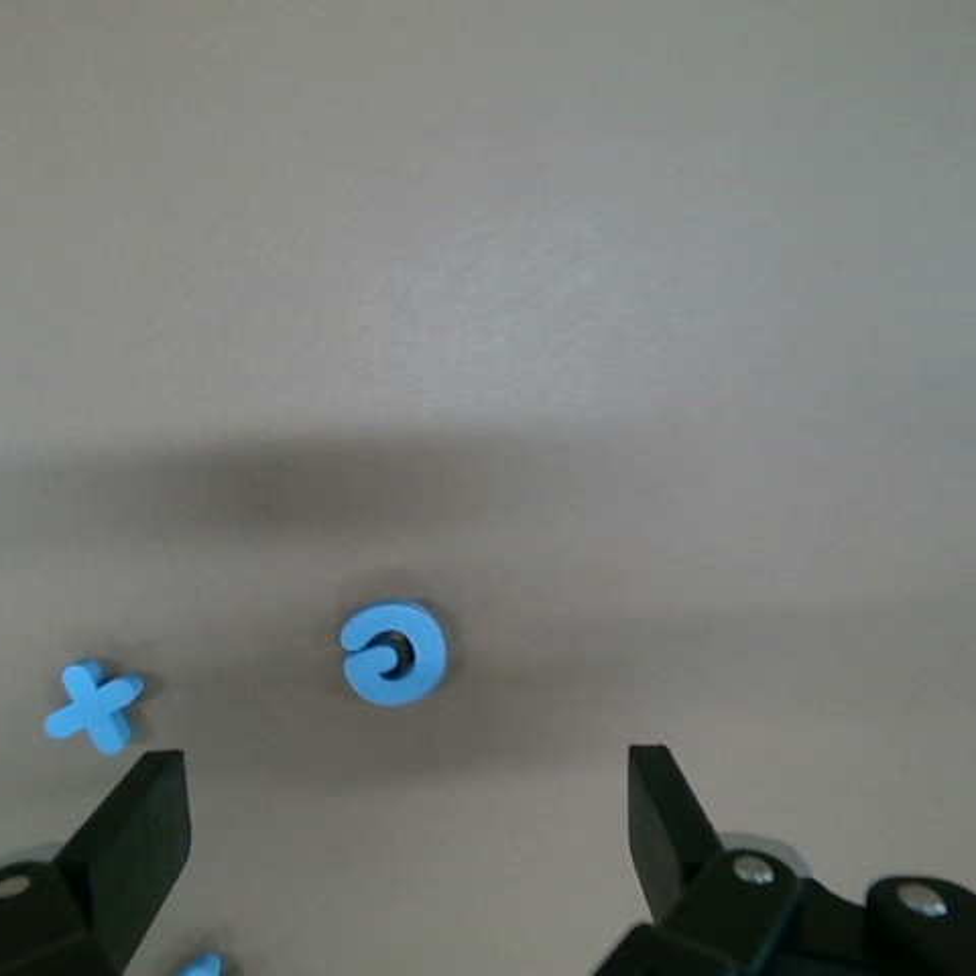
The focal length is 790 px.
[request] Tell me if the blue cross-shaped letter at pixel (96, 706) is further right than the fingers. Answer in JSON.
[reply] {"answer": false}
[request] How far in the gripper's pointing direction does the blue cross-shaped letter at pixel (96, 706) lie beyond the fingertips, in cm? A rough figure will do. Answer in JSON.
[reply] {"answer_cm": 8}
